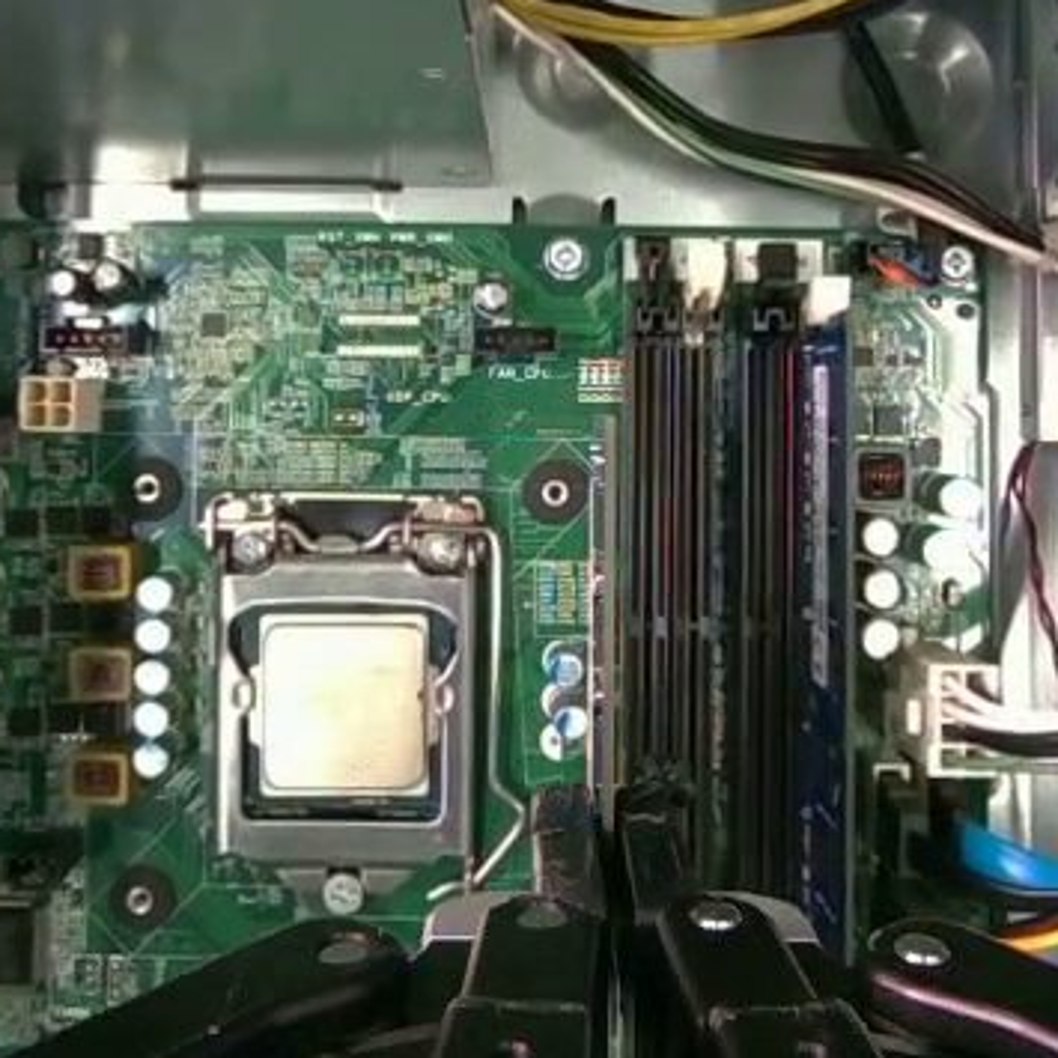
<question>How wide does the hand have to open to take the square silver processor at (x=341, y=704) in centimetres?</question>
<answer>3.1 cm</answer>
<question>What's the camera depth reading for the square silver processor at (x=341, y=704) in centimetres?</question>
<answer>21.1 cm</answer>
